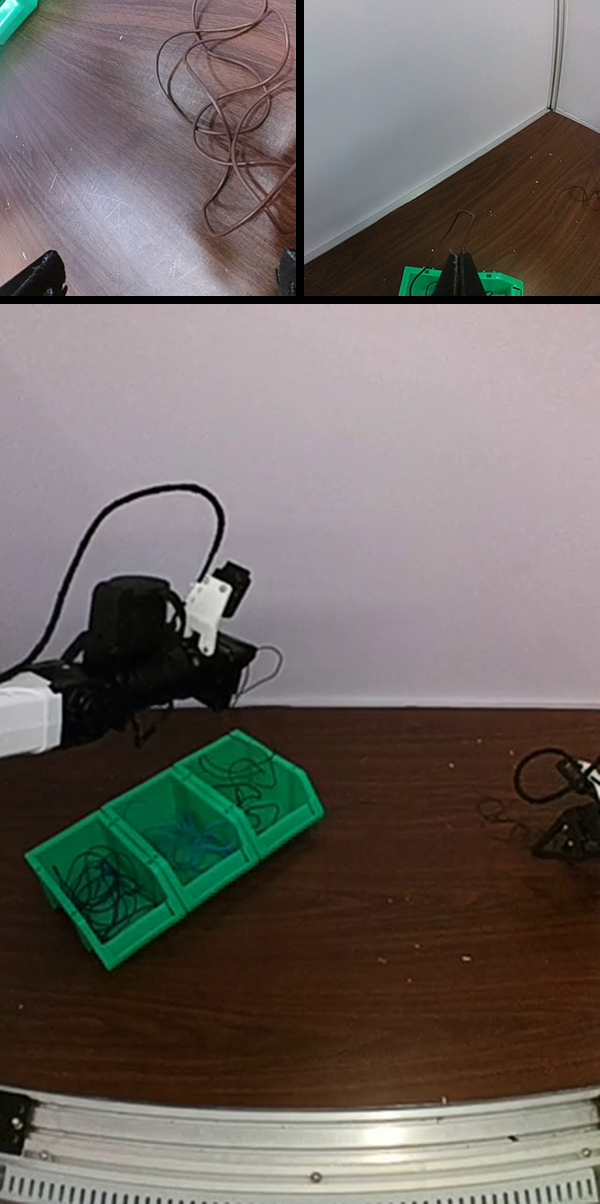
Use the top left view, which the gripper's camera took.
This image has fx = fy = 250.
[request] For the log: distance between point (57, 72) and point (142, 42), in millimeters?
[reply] Roughly 99 mm in a straight line.
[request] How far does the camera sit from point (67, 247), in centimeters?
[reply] About 17.9 cm from the camera.
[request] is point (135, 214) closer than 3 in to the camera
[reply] nope
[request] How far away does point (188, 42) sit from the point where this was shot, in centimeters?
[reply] The camera is 13.4 cm from point (188, 42).
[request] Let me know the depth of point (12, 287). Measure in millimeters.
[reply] 66 mm.
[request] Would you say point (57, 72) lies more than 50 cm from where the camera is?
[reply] nope
